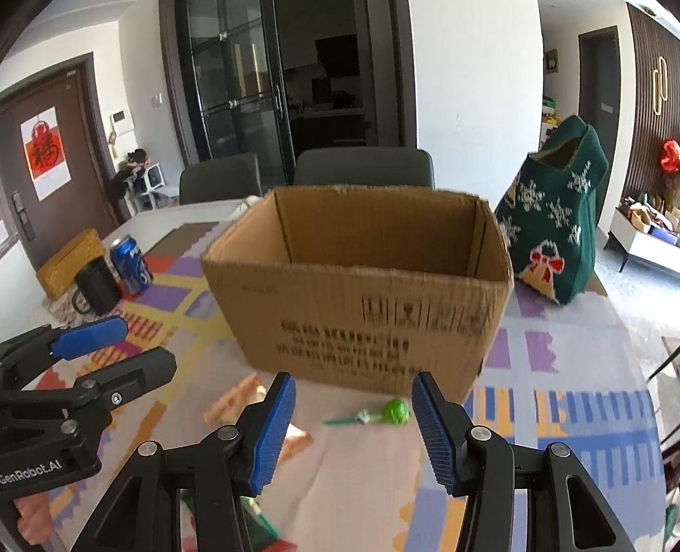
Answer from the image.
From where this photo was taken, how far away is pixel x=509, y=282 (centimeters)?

14.9 cm.

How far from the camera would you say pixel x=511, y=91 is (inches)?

35.9 in from the camera.

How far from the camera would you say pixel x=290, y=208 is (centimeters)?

Close to 32.4 cm.

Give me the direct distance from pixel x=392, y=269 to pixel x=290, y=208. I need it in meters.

Around 0.139 m.

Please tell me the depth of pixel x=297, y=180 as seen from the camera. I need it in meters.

Roughly 0.748 m.

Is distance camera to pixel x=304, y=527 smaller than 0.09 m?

nope

